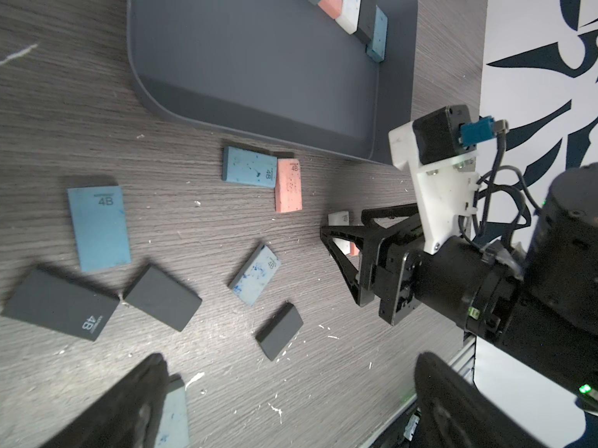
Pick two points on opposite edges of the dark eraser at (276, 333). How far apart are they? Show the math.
True span: about 4.5 cm
Opposite edges: (262, 350), (297, 311)
Apparent span = sqrt((297 - 262)^2 + (350 - 311)^2) = 52 px
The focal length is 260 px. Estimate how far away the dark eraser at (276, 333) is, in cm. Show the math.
Depth = focal length * true span / apparent span = 260 * 4.5 / 52 = 22.5 cm
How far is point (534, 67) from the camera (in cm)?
51.3
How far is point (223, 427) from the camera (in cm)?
21.7
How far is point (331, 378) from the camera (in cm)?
30.0
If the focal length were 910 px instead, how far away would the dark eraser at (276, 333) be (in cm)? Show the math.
Depth = focal length * true span / apparent span = 910 * 4.5 / 52 = 78.8 cm
